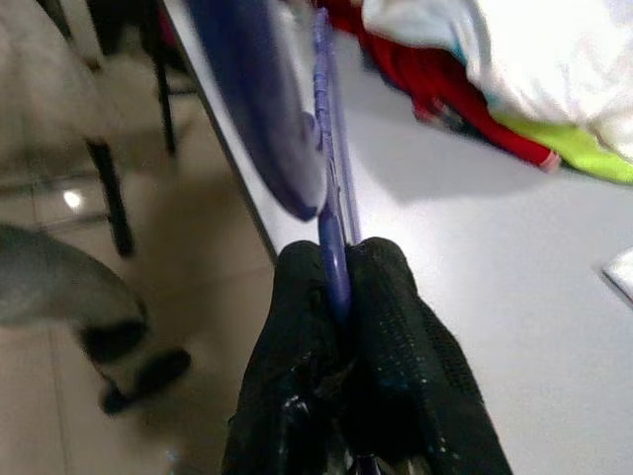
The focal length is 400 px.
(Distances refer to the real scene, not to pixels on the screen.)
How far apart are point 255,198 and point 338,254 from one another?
19.9 centimetres

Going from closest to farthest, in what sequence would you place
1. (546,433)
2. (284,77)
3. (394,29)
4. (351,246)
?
(284,77) → (351,246) → (546,433) → (394,29)

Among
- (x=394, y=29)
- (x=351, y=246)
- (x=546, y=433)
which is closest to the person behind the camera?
(x=351, y=246)

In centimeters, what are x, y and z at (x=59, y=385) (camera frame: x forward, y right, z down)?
(81.3, -52.9, 31.2)

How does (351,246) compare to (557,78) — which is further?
(557,78)

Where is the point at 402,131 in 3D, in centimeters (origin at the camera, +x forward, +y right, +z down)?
(34.6, 7.2, -8.8)

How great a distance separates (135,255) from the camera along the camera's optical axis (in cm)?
96.9

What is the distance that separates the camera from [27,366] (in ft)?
2.693

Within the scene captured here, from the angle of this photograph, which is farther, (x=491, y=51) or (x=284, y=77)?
(x=491, y=51)

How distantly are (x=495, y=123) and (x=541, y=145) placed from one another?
4.7 centimetres

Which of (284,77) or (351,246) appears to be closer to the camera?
(284,77)

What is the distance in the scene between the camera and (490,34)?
260 mm

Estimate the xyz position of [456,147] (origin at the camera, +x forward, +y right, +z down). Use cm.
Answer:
(34.9, 12.0, -7.4)

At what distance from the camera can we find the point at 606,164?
1.127ft

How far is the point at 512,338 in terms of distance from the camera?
0.244 m

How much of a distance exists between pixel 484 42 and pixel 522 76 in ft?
0.120

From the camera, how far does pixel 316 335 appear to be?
6.4 cm

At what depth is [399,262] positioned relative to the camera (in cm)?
8.0

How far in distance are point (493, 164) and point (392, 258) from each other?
1.013ft

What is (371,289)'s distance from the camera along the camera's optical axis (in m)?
0.070

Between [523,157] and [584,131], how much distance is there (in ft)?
0.161

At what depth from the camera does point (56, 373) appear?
821 millimetres

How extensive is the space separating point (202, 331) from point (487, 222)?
75.2 cm
